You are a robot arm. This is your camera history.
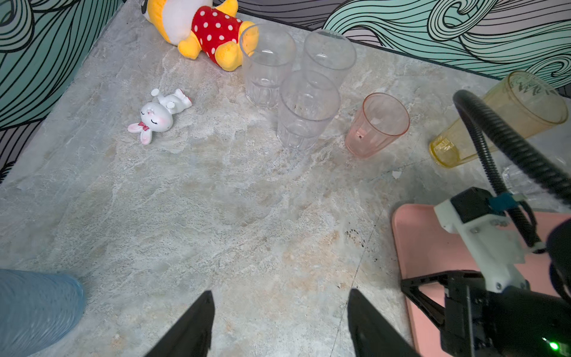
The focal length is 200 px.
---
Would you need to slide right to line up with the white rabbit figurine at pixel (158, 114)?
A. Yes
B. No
B.
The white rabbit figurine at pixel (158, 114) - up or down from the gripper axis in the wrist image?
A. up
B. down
A.
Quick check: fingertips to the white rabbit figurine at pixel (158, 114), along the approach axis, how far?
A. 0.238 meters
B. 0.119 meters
A.
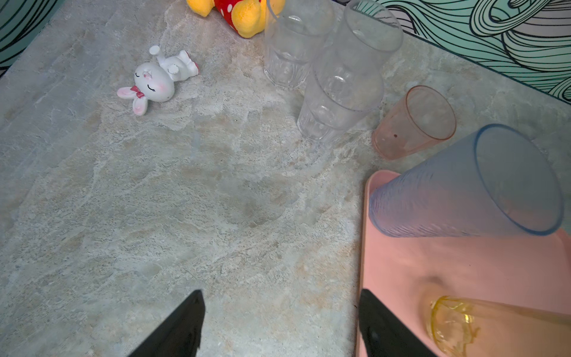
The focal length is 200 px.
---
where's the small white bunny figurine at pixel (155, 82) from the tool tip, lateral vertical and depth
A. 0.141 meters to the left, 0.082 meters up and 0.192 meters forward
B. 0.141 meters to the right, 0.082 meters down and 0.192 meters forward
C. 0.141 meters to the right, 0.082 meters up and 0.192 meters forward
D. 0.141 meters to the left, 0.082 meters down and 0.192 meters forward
A.
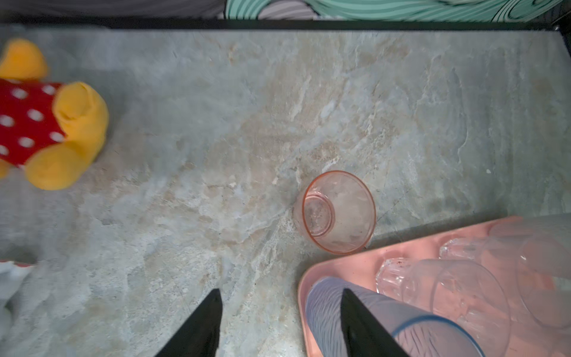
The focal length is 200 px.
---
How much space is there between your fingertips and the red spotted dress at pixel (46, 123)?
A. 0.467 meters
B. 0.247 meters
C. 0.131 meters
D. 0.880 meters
B.
